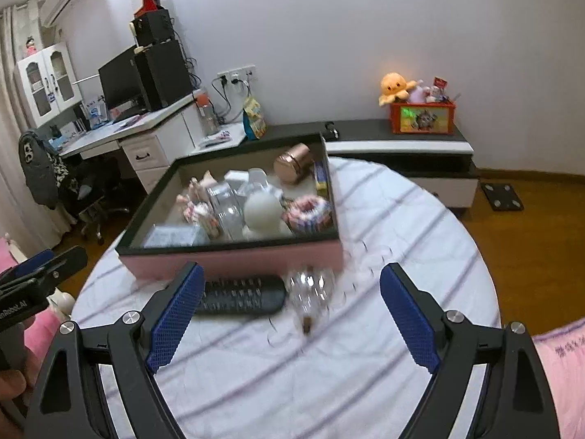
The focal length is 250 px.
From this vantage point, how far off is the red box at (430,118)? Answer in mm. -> approximately 1036 mm
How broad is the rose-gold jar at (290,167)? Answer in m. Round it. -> approximately 0.05 m
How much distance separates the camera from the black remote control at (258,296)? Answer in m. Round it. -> approximately 0.24 m
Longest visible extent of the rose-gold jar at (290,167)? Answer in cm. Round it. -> approximately 6 cm
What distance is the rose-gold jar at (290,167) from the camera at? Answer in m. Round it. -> approximately 0.38 m
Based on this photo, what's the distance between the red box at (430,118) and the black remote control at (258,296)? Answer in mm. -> approximately 1170 mm
